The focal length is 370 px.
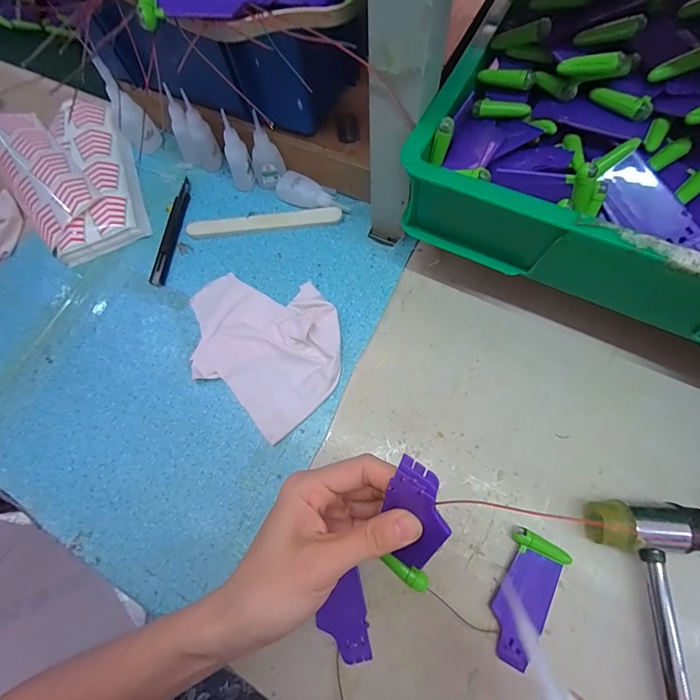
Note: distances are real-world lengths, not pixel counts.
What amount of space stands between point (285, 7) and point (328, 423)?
12.55 inches

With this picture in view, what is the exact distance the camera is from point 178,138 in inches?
17.11

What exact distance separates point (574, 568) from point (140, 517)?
0.363 meters

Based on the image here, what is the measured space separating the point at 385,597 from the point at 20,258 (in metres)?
0.526

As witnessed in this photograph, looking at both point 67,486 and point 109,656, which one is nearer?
point 109,656

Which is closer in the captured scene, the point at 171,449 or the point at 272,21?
the point at 272,21

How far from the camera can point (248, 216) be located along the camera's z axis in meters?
0.420

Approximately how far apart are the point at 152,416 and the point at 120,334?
10.1 cm

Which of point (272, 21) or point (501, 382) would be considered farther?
point (501, 382)

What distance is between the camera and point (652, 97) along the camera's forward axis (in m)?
0.263

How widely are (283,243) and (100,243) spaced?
0.675 feet

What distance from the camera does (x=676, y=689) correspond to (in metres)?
0.247

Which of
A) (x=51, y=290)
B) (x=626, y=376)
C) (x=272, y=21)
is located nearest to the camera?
(x=272, y=21)

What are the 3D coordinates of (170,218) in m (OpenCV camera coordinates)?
(-0.209, -0.153, 0.429)

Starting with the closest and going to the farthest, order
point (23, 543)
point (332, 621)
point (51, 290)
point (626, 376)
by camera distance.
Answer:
1. point (332, 621)
2. point (626, 376)
3. point (51, 290)
4. point (23, 543)

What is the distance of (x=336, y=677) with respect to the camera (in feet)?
0.897

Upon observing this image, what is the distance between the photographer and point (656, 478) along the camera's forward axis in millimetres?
306

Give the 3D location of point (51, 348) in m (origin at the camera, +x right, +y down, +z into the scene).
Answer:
(-0.314, -0.002, 0.388)

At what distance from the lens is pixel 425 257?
39.5 cm

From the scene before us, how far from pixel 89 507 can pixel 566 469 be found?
1.374 ft

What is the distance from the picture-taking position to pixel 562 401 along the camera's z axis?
1.097 ft

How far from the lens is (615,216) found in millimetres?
267

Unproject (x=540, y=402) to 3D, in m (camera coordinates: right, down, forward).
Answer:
(0.173, 0.047, 0.335)
